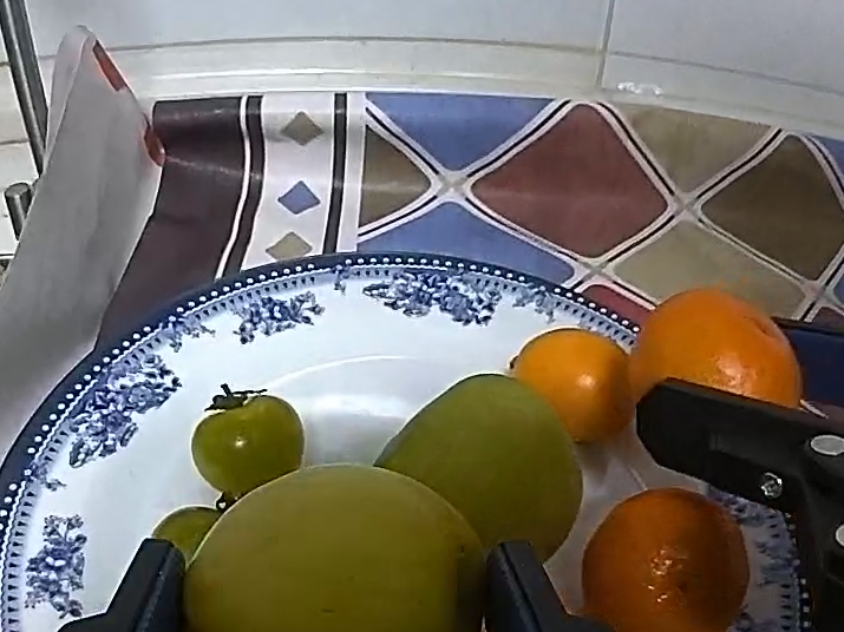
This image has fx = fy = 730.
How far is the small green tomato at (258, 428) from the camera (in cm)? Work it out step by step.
True size ≈ 2.9 cm
Edges: (194, 462), (295, 410)
Size in pixels = √((295 - 194)² + (462 - 410)²) = 114 px
Distance = focal length × true size / size in pixels = 730 × 2.9 / 114 = 18.6 cm
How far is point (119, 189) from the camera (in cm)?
26.2
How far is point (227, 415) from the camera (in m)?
0.182
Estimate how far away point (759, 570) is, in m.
0.161
